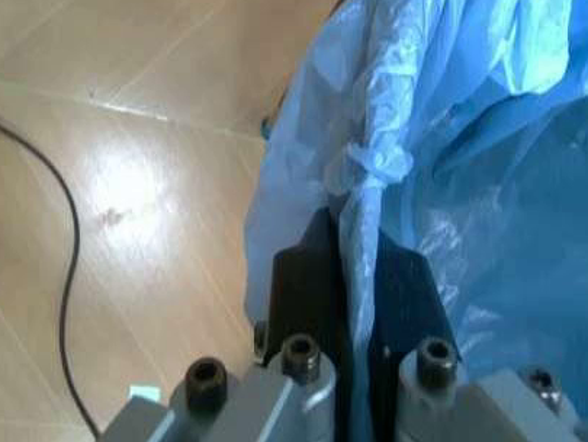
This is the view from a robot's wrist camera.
How far away does the point at [106, 276] sit from the point where this was shot?
1: 0.53 metres
2: 1.13 metres
3: 0.77 metres
4: 0.36 metres
3

Which one's nearer, the point at [259, 98] or the point at [514, 345]?
1: the point at [514, 345]
2: the point at [259, 98]
1

depth from camera for the point at [7, 371]
1: 2.47 metres
2: 4.51 metres
3: 0.74 metres
4: 1.35 metres
3

So how far is the point at [79, 66] from the point at [138, 336]?
1: 0.55 metres
2: 0.35 metres
2

What is the direct line distance between the point at [106, 276] and the point at [514, 345]?
1: 0.68 metres
2: 1.14 metres
3: 1.93 metres
1

At what distance from the camera does the point at [138, 336] appear?
1: 0.45 metres
2: 0.25 metres
3: 0.78 metres
4: 1.38 metres
3

I want to know how far the point at [79, 66] is from the camera.
1: 0.78 metres
2: 0.35 metres
3: 0.52 metres
4: 1.17 metres
1

camera to the point at [22, 35] distance pls
1: 0.46 metres
2: 1.28 metres
3: 0.77 metres
3

